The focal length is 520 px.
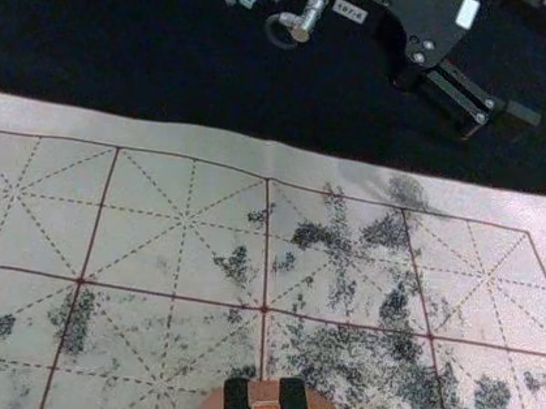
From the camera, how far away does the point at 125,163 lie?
32.1cm

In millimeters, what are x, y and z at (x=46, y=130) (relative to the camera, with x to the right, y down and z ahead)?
(-146, -47, 323)

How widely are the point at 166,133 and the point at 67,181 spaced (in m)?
0.078

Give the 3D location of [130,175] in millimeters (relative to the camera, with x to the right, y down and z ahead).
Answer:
(-88, -18, 315)

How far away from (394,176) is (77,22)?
0.912 ft

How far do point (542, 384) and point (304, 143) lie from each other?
21.4 centimetres

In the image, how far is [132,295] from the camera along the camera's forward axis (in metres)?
0.263

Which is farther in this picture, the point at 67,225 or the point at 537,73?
the point at 537,73

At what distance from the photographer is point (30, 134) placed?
0.318 metres

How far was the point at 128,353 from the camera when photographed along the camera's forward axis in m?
0.241

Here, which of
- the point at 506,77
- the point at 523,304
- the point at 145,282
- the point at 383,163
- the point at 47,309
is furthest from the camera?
the point at 506,77

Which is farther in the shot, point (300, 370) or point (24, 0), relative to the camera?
point (24, 0)

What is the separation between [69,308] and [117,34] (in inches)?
9.89

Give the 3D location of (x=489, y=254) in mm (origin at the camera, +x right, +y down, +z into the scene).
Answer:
(146, 34, 355)

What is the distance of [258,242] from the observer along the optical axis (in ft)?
1.008

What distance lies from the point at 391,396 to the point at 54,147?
0.806ft

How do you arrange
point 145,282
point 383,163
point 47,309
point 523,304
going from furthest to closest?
point 383,163 > point 523,304 > point 145,282 > point 47,309

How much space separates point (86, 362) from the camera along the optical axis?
0.232m

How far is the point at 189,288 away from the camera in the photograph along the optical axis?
0.900 ft

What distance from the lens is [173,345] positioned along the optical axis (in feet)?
0.821

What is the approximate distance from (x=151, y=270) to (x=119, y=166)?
80 mm

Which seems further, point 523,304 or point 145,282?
point 523,304

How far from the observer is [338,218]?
13.39 inches
